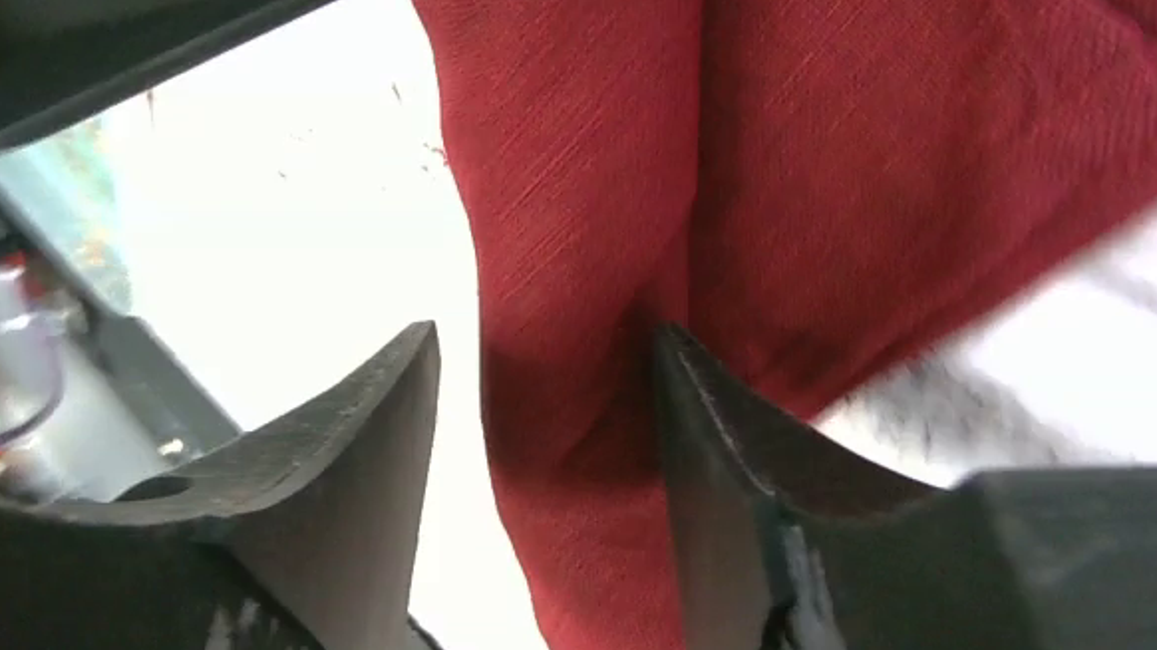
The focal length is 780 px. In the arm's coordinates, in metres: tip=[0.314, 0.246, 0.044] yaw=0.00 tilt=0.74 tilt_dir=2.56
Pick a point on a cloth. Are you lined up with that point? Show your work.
Cloth: at (851, 44)
Going straight down, the gripper lands at: (544, 339)
Gap right in the picture ≈ 0.042 m
Gap up in the picture ≈ 0.058 m
Picture right, in the arm's axes = (cos(yaw), sin(yaw)) = (cos(0.00), sin(0.00)) = (1.000, 0.000)
Picture up, in the arm's axes = (-sin(yaw), cos(yaw)) = (0.000, 1.000)
Move = gap right × picture right + gap up × picture up = 0.042 × (1.000, 0.000) + 0.058 × (0.000, 1.000) = (0.042, 0.058) m
Target = tip + move = (0.314, 0.246) + (0.042, 0.058) = (0.356, 0.304) m
Distance to move = √(0.042² + 0.058²) = 0.072 m
Lined up (within 0.02 m)? 0.072 ≥ 0.02, so no
